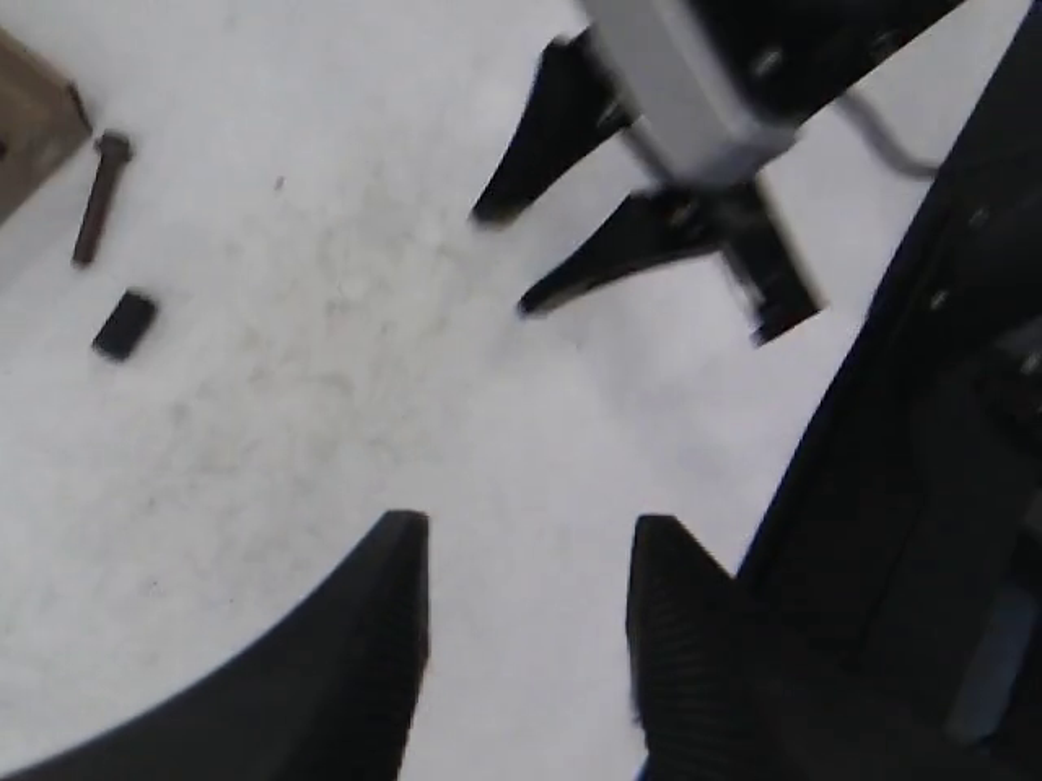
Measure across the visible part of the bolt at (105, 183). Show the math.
True span ≈ 7.4 cm
Opposite edges: (90, 263), (116, 132)
Span in pixels = √((116 - 90)² + (263 - 132)²) = 134 px
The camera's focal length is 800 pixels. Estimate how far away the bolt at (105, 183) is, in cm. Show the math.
Depth = focal length × true span / span in pixels = 800 × 7.4 / 134 = 44.2 cm
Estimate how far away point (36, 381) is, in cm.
40.5
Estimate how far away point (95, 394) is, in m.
0.41
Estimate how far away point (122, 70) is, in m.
0.45
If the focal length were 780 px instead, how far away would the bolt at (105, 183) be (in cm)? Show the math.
Depth = focal length × true span / span in pixels = 780 × 7.4 / 134 = 43.1 cm
